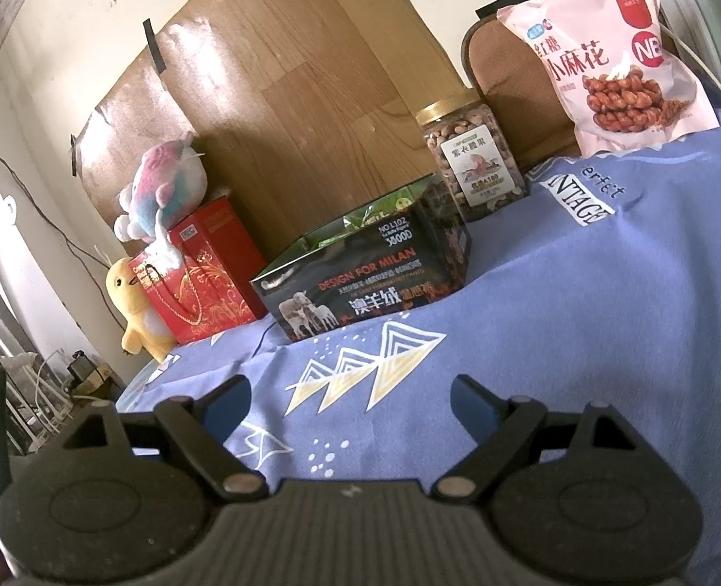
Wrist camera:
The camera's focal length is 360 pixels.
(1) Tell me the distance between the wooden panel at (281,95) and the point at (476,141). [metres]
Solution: I'd say 0.297 m.
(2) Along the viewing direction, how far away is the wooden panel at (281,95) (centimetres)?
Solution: The wooden panel at (281,95) sits about 47.8 cm away.
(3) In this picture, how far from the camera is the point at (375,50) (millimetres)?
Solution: 425 mm from the camera.
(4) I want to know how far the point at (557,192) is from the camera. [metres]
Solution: The point at (557,192) sits about 0.339 m away.
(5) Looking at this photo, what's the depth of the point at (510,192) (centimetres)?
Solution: Somewhere near 40.0 cm.
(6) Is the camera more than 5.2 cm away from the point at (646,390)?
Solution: yes
